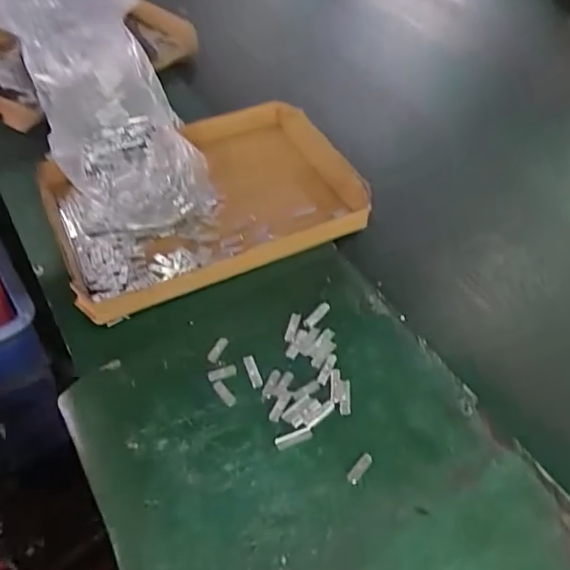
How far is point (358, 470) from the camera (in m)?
0.422
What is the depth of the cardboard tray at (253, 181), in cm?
60.2
